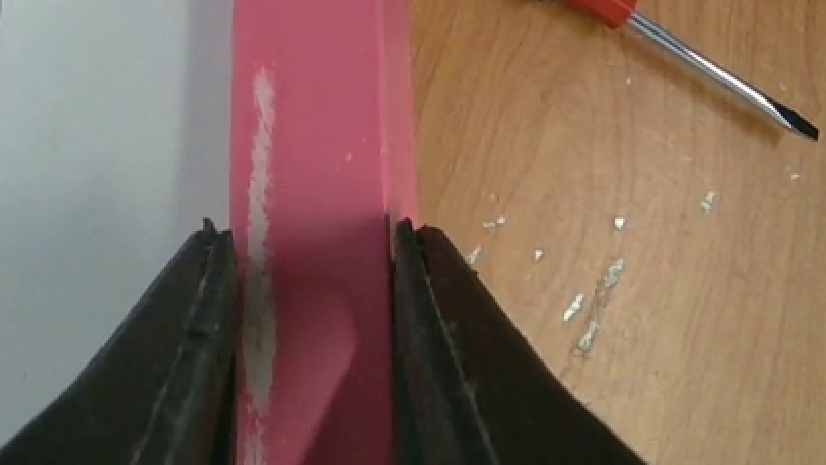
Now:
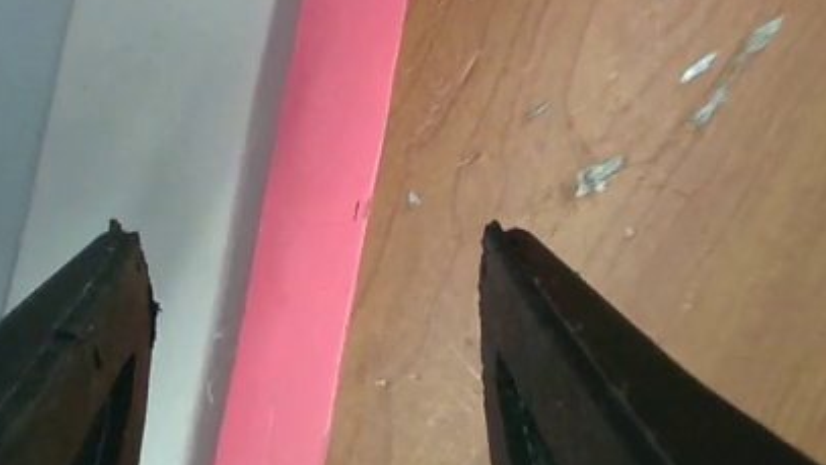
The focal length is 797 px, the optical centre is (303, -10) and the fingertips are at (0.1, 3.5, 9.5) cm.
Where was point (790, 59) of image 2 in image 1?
[637, 285]
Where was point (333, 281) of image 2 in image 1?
out of view
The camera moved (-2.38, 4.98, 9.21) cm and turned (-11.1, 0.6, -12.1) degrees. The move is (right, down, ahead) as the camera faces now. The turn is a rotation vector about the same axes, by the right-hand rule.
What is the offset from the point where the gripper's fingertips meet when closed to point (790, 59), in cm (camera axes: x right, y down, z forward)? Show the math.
In image 1: (637, 285)
Lens distortion: small
With the camera's turn undone = (637, 285) rotated by (11.1, -0.6, 12.1) degrees = (559, 177)
Shift in x = 559 - 790 = -231 px
Pixels from centre = 559 - 303 = 256 px
Depth = (focal length × move right - pixels from centre × move ahead) / shift = (797 × (-2.38) - 256 × 9.21) / (-231) = (-1896.86 - 2357.76) / (-231) = -4254.62 / (-231) = 18.4 cm
Right of the camera ≈ 11.4 cm
Down from the camera ≈ 1.6 cm
Offset = (right, down, depth) - fingertips = (11.4, 1.6, 18.4) - (0.1, 3.5, 9.5) = (11.3, -1.9, 8.9) cm
Would the fingertips close on that exact spot? no
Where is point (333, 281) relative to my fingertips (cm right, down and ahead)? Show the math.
In image 1: out of view, so can't triangulate
Depth ≈ 15.0 cm
Right of the camera = (x - centre x) × depth / focal length = (333 - 303) × 15.0 / 797 = 0.6 cm
Down from the camera = (y - centre y) × depth / focal length = (281 - (-10)) × 15.0 / 797 = 5.5 cm
Offset = (right, down, depth) - fingertips = (0.6, 5.5, 15.0) - (0.1, 3.5, 9.5) = (0.5, 2.0, 5.5) cm
Would the fingertips close on that exact spot? no
